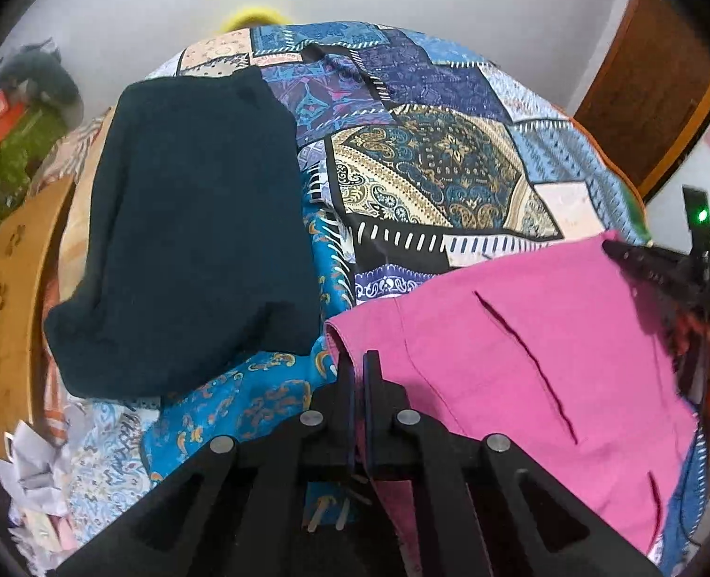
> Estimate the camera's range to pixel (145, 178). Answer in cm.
18.8 cm
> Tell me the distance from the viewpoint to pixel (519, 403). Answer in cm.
12.4 cm
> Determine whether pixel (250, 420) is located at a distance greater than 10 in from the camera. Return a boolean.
false
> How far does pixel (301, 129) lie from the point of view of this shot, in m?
0.300 m
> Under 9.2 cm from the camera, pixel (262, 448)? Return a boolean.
true
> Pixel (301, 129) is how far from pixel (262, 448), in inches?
13.0 in
